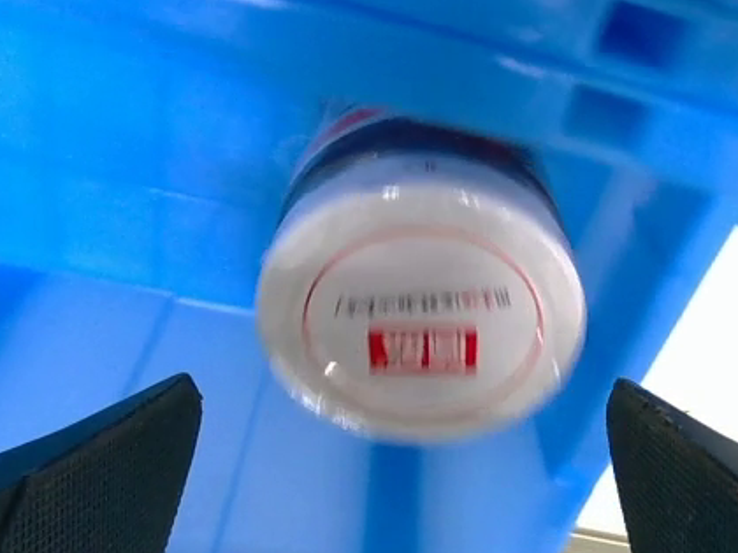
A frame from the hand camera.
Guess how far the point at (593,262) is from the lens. 20.9 centimeters
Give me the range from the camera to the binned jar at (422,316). 12.6 centimeters
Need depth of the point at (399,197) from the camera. 11.3 centimeters
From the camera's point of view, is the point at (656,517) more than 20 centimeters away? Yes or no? No
